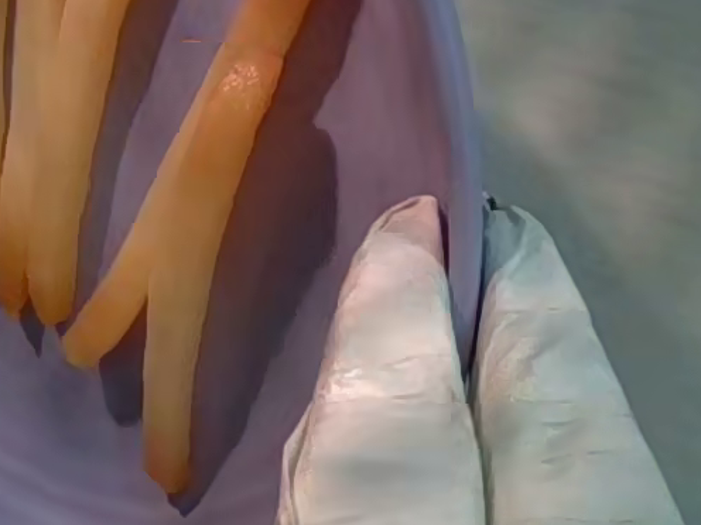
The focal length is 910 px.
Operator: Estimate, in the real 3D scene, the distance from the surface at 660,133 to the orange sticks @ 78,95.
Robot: 12.0 centimetres or so.
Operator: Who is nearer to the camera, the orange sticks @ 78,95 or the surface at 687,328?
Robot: Should be the orange sticks @ 78,95.
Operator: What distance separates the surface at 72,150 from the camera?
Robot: Roughly 16.6 centimetres from the viewpoint.
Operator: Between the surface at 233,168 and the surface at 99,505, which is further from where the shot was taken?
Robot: The surface at 99,505 is further.
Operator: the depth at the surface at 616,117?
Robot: It's 19.9 centimetres away.
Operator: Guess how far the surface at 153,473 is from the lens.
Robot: It's roughly 17.9 centimetres from the lens.
